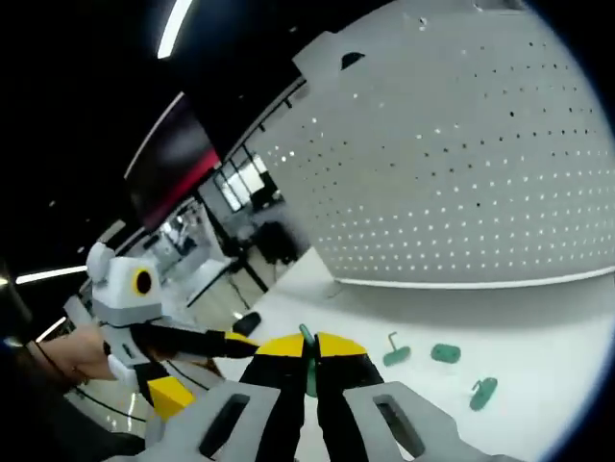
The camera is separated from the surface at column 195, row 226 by 426cm.
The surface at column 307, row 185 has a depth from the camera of 36cm.
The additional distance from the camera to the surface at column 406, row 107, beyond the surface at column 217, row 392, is 14cm.
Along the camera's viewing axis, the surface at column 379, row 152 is 24cm out.
